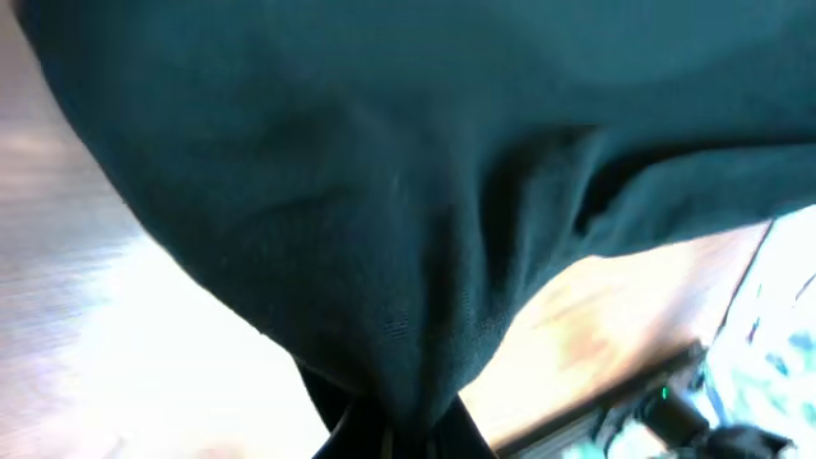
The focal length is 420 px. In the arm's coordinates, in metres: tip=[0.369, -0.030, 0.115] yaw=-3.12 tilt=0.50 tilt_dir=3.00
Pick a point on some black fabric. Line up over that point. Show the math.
Black fabric: pixel (435, 97)
Spot straight below the gripper: (278, 182)
Gap right in the image ≈ 0.077 m
Gap up in the image ≈ 0.031 m
Image right, in the arm's axes = (cos(yaw), sin(yaw)) = (cos(-3.12), sin(-3.12)) = (-1.000, -0.022)
Image up, in the arm's axes = (-sin(yaw), cos(yaw)) = (0.022, -1.000)
Move = gap right × image right + gap up × image up = 0.077 × (-1.000, -0.022) + 0.031 × (0.022, -1.000) = (-0.076, -0.033) m
Target = tip + move = (0.369, -0.030) + (-0.076, -0.033) = (0.293, -0.063) m
Distance to move = √((-0.076)² + (-0.033)²) = 0.083 m
Already lined up (within 0.02 m)? 0.083 ≥ 0.02, so no
